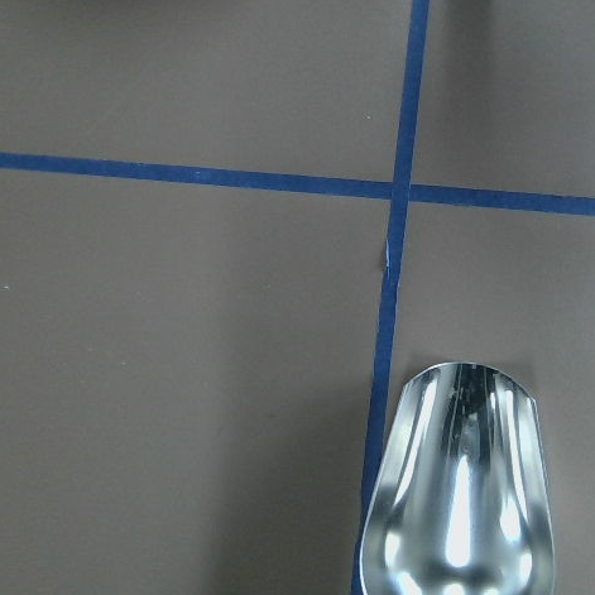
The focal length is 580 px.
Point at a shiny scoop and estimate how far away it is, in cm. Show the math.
Position in the image: (459, 513)
Edge pixels: (378, 478), (546, 478)
Apparent size = 546 - 378 = 168 px
Actual size: about 9.1 cm
Depth = focal length * actual size / apparent size = 580 * 9.1 / 168 = 31.4 cm
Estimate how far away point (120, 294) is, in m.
0.360
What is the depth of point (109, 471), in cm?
35.9
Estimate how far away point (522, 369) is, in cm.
33.2
